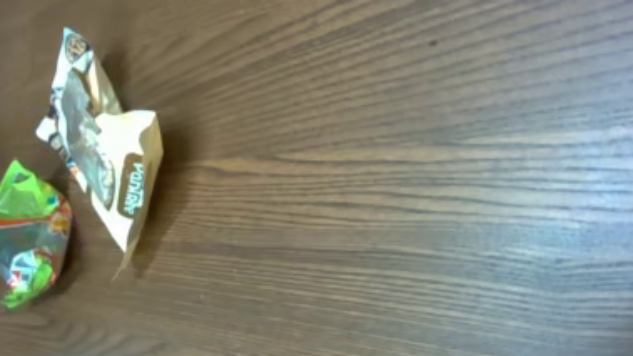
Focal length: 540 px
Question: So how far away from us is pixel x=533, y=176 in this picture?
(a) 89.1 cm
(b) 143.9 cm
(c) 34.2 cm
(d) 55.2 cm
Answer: c

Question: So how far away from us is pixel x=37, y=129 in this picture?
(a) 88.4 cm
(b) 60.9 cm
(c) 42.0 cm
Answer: b

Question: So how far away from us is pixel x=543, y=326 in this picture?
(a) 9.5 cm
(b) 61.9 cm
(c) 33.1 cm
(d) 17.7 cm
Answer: c

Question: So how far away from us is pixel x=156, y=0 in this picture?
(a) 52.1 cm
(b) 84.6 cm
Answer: a

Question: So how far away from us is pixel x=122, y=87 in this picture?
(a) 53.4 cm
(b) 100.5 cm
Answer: a

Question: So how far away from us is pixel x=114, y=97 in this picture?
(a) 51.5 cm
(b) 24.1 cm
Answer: a

